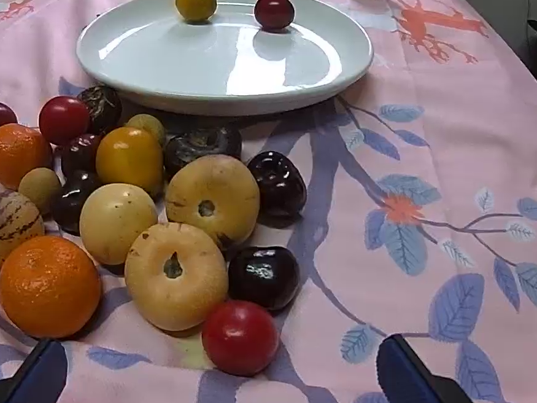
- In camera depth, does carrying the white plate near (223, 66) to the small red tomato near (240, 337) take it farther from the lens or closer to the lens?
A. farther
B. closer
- B.
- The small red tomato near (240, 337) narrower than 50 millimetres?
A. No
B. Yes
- B.
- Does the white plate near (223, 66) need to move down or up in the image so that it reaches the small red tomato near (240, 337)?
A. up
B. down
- B.
